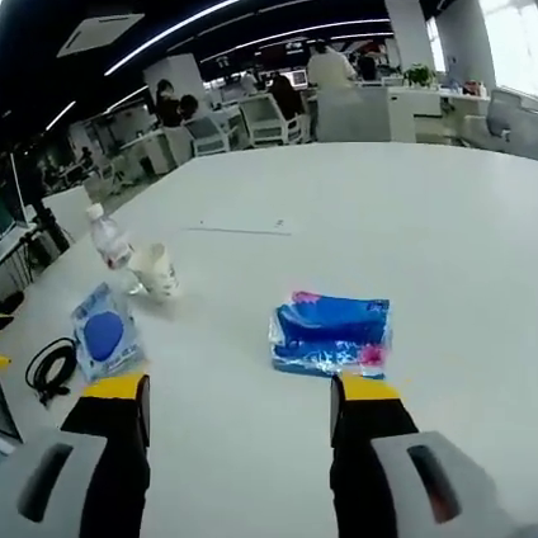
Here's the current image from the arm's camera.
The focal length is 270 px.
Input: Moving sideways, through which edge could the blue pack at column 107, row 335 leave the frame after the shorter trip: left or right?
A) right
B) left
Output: B)
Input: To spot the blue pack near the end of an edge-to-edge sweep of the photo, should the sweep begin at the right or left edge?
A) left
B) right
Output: B)
